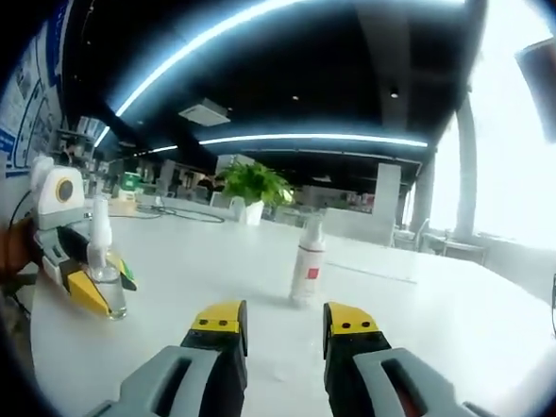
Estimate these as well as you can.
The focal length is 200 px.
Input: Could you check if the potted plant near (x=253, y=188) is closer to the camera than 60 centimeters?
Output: nope
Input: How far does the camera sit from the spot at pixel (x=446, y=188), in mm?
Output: approx. 2259 millimeters
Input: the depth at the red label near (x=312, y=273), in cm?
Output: approx. 23.6 centimeters
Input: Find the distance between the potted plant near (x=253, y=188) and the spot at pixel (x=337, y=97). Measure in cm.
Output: approx. 254.0 centimeters
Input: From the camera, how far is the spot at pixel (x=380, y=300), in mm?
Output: approx. 280 millimeters
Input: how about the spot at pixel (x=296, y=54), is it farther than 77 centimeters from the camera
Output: yep
